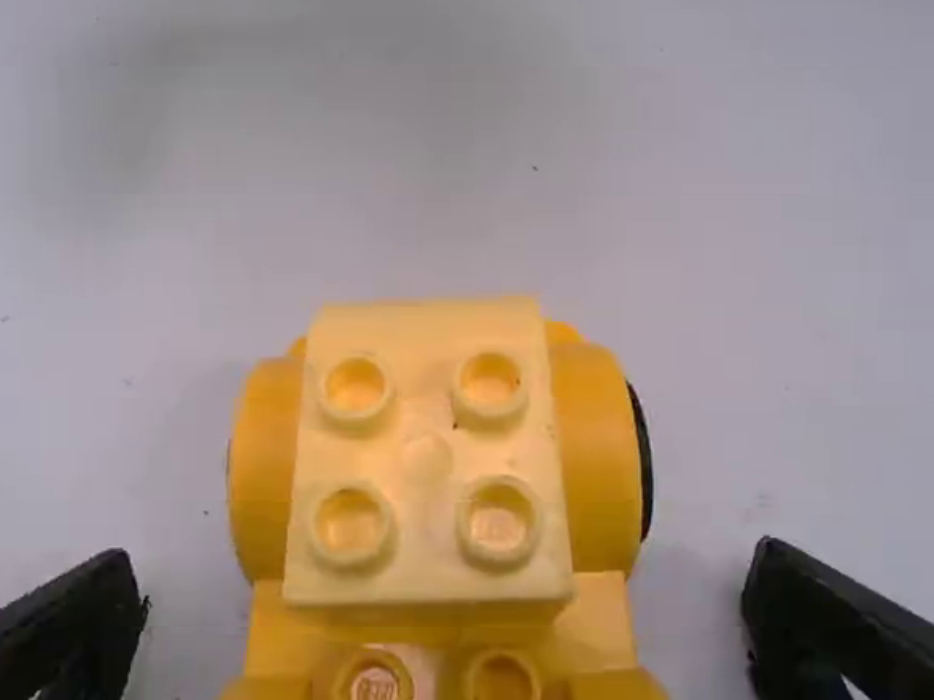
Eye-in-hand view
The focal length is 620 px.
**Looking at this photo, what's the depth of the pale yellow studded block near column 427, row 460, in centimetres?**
7.5 centimetres

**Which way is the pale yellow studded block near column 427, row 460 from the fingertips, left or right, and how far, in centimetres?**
0.2 centimetres left

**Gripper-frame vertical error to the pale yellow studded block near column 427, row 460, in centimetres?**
2.8 centimetres up

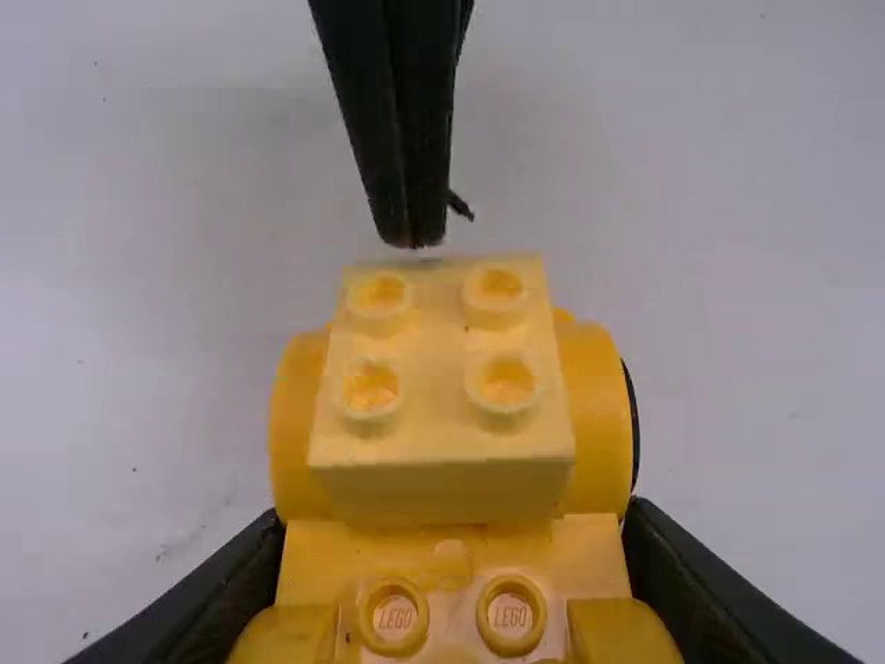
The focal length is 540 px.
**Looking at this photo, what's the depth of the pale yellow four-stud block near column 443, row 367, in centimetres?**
7.1 centimetres

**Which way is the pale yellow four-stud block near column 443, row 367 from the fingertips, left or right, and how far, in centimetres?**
0.2 centimetres left

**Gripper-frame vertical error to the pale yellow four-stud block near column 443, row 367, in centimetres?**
3.8 centimetres up

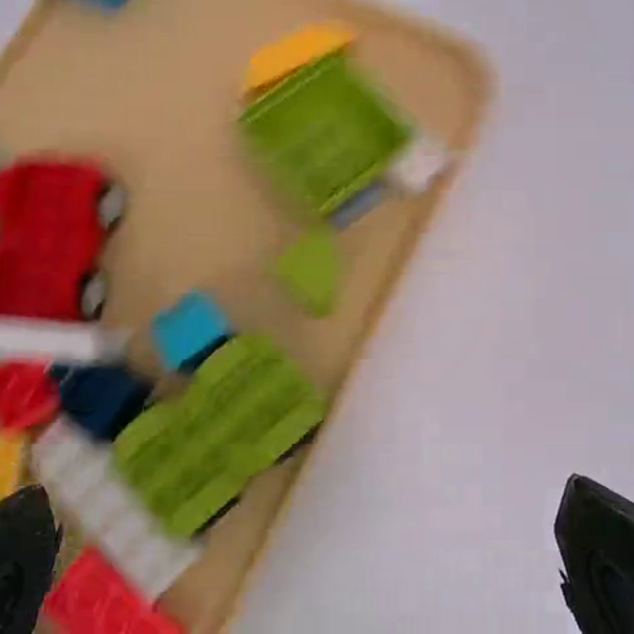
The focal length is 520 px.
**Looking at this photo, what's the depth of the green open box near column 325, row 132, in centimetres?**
26.1 centimetres

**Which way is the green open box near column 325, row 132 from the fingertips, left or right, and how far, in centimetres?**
1.1 centimetres right

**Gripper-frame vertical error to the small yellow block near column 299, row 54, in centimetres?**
8.0 centimetres up

